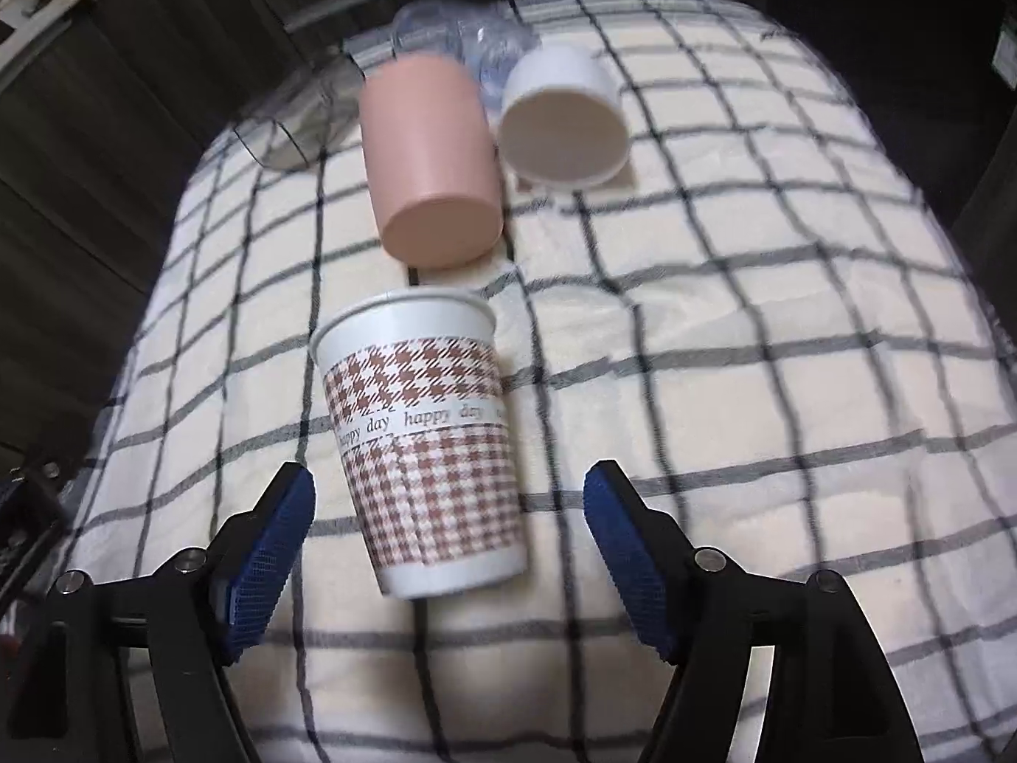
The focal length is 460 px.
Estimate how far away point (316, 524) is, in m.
0.189
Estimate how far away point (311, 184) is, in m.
0.300
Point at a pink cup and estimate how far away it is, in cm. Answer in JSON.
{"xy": [431, 167], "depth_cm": 18.8}
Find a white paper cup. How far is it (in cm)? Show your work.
Location: (406, 364)
Endpoints: (343, 462), (505, 421)
Size in the image = sqrt((505 - 343)**2 + (462 - 421)**2) = 167 px
Physical size ~ 5.4 cm
Distance from the camera = focal length * physical size / size in the image = 460 * 5.4 / 167 = 14.9 cm
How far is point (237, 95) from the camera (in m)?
0.848
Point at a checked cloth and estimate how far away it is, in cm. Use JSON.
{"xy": [755, 320], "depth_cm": 16.9}
